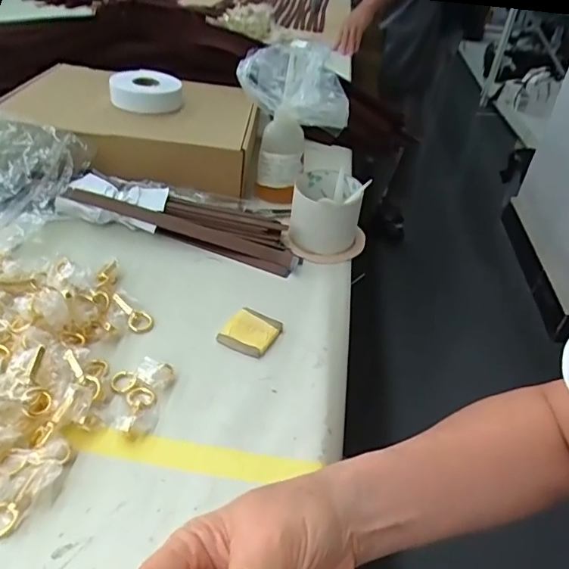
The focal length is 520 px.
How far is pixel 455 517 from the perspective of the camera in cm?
32.3

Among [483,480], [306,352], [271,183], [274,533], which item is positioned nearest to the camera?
[274,533]

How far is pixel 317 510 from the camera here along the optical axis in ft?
0.838

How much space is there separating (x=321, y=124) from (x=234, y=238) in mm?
176

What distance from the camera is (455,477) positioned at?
0.319 m

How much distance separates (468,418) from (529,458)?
4.5 centimetres

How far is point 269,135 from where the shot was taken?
675mm

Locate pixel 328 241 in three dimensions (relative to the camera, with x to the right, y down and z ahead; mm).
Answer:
(52, -50, 616)

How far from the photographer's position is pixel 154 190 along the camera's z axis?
2.025 feet

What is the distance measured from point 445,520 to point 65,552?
236mm

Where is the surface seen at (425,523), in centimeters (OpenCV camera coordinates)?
(8.4, 14.3, 31.2)

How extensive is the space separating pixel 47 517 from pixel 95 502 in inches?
1.19

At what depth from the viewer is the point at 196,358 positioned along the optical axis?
0.466 meters

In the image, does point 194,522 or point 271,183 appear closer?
point 194,522

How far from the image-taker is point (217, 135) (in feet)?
2.814

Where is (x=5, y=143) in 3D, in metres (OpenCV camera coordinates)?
(-0.322, -0.163, 0.604)

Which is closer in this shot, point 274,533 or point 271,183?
point 274,533

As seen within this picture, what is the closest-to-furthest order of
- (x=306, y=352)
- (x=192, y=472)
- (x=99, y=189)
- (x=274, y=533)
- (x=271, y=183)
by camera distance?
(x=274, y=533)
(x=192, y=472)
(x=306, y=352)
(x=99, y=189)
(x=271, y=183)

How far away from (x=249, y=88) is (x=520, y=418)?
483mm

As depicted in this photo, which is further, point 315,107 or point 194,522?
point 315,107

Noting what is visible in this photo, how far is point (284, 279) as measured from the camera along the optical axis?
0.578 metres

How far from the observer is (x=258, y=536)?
23.3 centimetres

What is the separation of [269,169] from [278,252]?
135 mm
